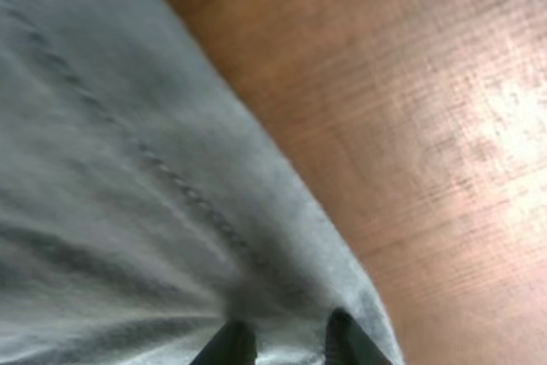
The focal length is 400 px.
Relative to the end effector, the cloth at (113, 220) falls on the left.
